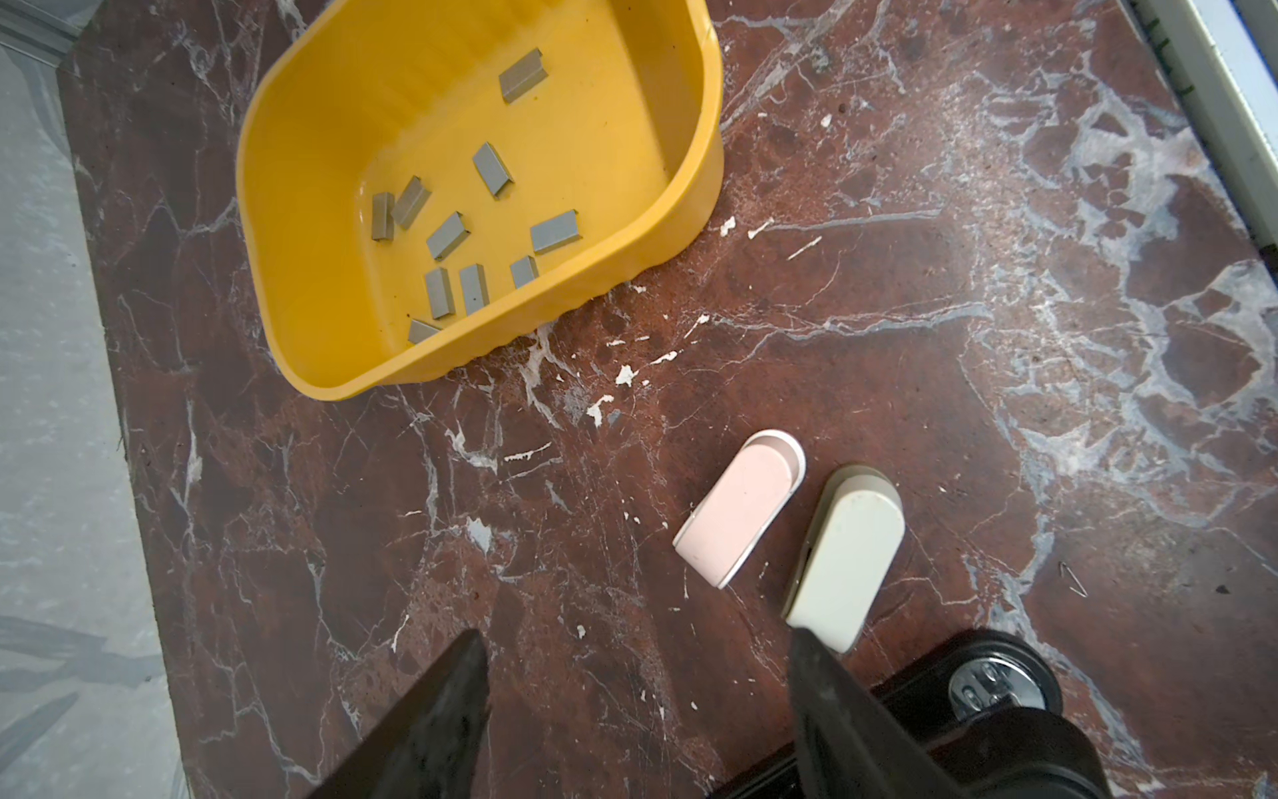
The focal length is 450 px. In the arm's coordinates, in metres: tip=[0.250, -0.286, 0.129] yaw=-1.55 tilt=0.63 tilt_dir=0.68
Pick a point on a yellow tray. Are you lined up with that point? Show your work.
Yellow tray: at (379, 104)
Going straight down, the gripper lands at: (725, 542)
Offset right in the picture ≈ -0.195 m
Offset up in the picture ≈ 0.211 m
Picture right, in the arm's axes = (cos(yaw), sin(yaw)) = (cos(-1.55), sin(-1.55)) = (0.021, -1.000)
Picture up, in the arm's axes = (-sin(yaw), cos(yaw)) = (1.000, 0.021)
Move = offset right × picture right + offset up × picture up = -0.195 × (0.021, -1.000) + 0.211 × (1.000, 0.021) = (0.207, 0.199) m
New position = tip + move = (0.250, -0.286) + (0.207, 0.199) = (0.457, -0.087) m
Length of the move = √(0.207² + 0.199²) = 0.287 m
Lined up (within 0.02 m)? 0.287 ≥ 0.02, so no
